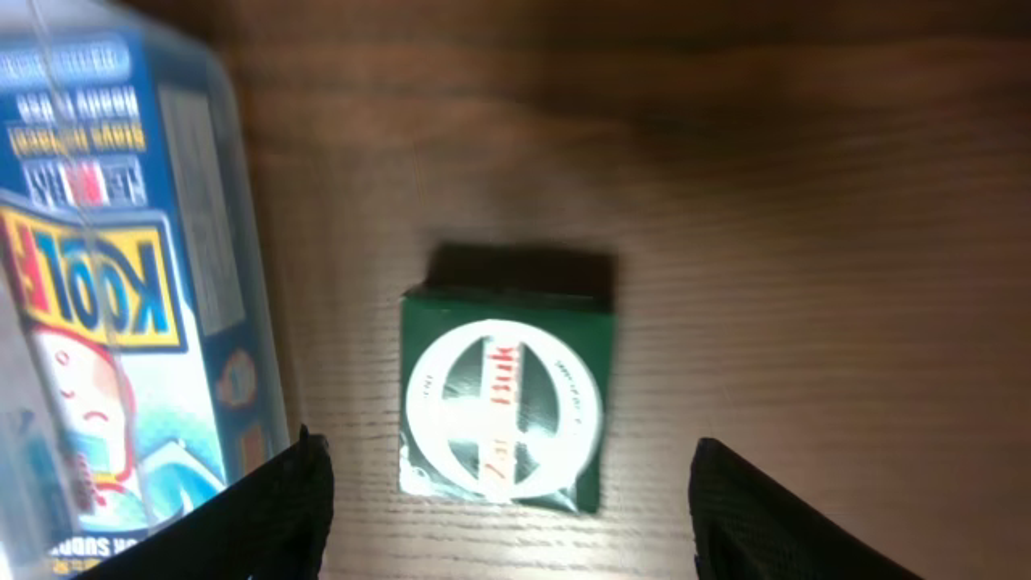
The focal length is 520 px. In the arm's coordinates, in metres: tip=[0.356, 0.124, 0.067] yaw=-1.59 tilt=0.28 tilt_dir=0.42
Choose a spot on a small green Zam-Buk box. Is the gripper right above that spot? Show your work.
Small green Zam-Buk box: pixel (506, 352)
Going straight down, the gripper lands at: (534, 377)
Gap right in the picture ≈ -0.008 m
Gap up in the picture ≈ 0.007 m
Picture right, in the arm's axes = (cos(yaw), sin(yaw)) = (cos(-1.59), sin(-1.59)) = (-0.019, -1.000)
Picture up, in the arm's axes = (-sin(yaw), cos(yaw)) = (1.000, -0.019)
Move = gap right × picture right + gap up × picture up = -0.008 × (-0.019, -1.000) + 0.007 × (1.000, -0.019) = (0.007, 0.008) m
Target = tip + move = (0.356, 0.124) + (0.007, 0.008) = (0.363, 0.132) m
Distance to move = √(0.007² + 0.008²) = 0.011 m
Lined up (within 0.02 m)? 0.011 < 0.02, so yes
